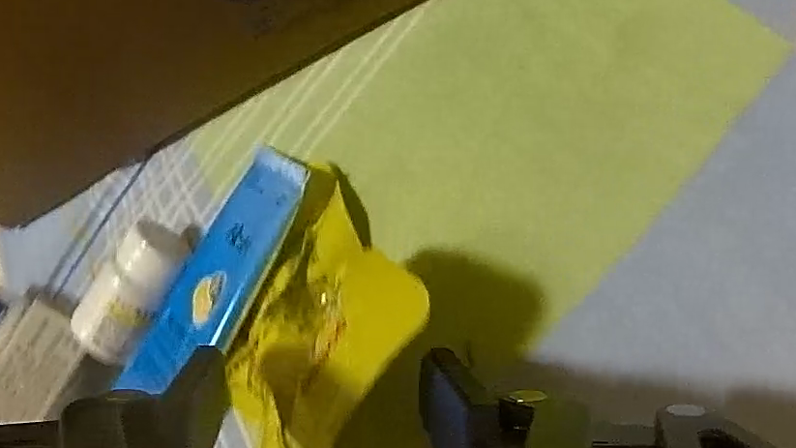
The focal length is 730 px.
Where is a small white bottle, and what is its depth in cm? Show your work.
Location: (126, 292)
Endpoints: (98, 271), (158, 309)
Span in the image = √((158 - 98)² + (309 - 271)²) = 71 px
Real span ≈ 2.5 cm
Depth = focal length × real span / span in the image = 730 × 2.5 / 71 = 25.7 cm
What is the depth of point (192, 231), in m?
0.26
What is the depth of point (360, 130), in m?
0.22
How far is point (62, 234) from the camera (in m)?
0.33
